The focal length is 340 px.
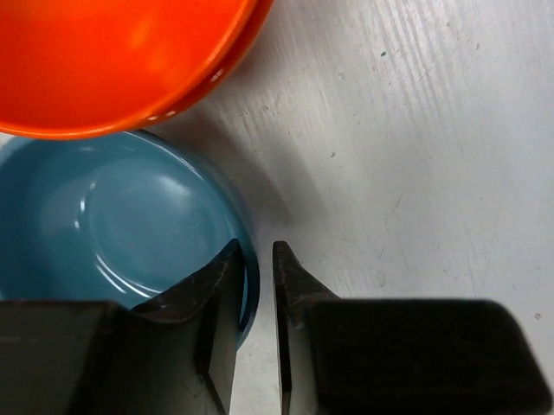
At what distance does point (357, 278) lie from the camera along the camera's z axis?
165 millimetres

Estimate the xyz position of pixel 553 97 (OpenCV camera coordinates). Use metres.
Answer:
(0.108, -0.043, 0.129)

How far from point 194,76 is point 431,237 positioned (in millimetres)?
126

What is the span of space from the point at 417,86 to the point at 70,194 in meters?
0.16

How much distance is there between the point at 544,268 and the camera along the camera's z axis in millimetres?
151

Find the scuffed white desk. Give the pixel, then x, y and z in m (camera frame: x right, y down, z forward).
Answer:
(416, 173), at (0.063, -0.016, 0.145)

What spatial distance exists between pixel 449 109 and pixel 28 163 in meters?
0.17

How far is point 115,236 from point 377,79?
5.47 inches

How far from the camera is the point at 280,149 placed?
0.15m

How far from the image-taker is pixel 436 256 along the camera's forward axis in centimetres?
15.6

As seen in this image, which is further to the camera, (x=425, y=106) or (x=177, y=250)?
(x=177, y=250)

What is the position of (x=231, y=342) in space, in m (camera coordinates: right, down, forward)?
(-0.012, 0.040, 0.104)

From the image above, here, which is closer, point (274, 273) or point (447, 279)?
point (274, 273)

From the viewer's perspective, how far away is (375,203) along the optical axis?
151 mm

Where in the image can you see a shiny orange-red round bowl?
(112, 60)

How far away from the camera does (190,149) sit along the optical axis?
0.15 meters

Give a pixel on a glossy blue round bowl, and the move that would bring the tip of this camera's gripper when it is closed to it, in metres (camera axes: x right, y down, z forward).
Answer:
(130, 225), offset (-0.062, -0.010, 0.014)

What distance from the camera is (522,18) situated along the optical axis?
0.399 ft

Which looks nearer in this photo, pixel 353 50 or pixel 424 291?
pixel 353 50

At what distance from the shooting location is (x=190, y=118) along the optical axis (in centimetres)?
14.9
